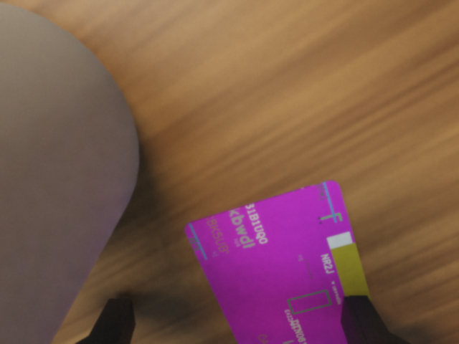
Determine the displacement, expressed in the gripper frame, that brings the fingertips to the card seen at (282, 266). Right by 1.6 centimeters; up by 1.9 centimeters; forward by 0.2 centimeters.
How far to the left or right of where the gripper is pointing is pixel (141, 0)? Left by 2.7 centimeters.
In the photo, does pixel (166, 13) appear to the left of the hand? Yes.
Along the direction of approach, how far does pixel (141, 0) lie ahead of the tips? Roughly 0.5 centimeters.
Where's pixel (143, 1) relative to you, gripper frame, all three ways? Left by 2.7 centimeters; up by 10.5 centimeters; forward by 0.5 centimeters.
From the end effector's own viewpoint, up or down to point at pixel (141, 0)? Up.
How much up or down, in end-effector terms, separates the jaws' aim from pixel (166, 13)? Up by 10.2 centimeters.
